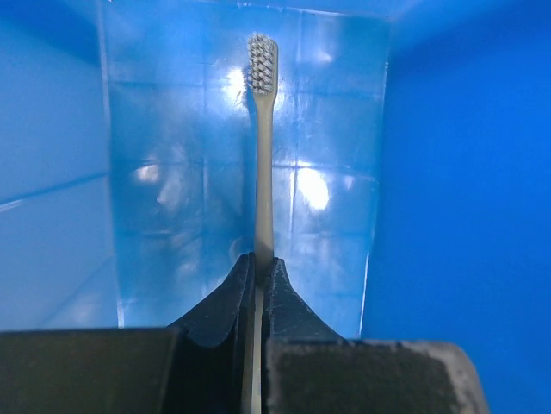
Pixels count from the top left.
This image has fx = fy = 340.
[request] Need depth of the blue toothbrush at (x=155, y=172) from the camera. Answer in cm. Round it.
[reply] Not in frame
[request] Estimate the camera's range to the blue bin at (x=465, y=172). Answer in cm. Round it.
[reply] 10 cm
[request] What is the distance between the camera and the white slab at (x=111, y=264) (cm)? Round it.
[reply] White slab not found
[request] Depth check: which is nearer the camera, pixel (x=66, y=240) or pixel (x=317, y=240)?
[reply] Pixel (x=66, y=240)
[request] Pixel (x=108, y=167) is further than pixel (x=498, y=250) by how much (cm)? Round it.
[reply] 5 cm
